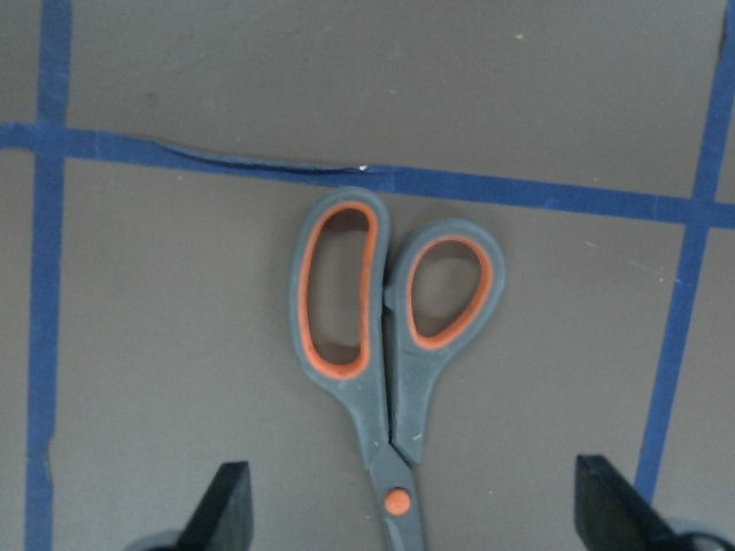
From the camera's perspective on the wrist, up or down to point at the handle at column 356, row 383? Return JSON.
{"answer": "up"}

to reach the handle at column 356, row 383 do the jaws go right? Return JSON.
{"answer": false}

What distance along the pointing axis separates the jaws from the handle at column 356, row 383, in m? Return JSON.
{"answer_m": 0.037}

